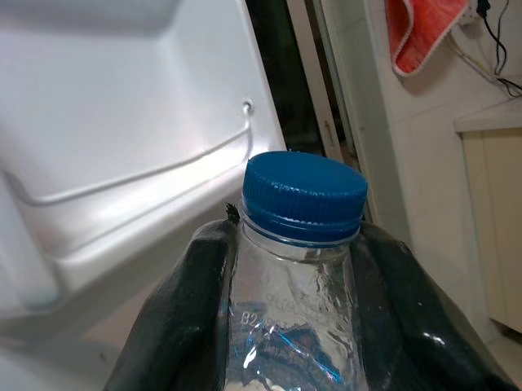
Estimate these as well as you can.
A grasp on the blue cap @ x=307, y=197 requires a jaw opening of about 2.8 cm.
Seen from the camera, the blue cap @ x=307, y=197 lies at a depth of 6.8 cm.
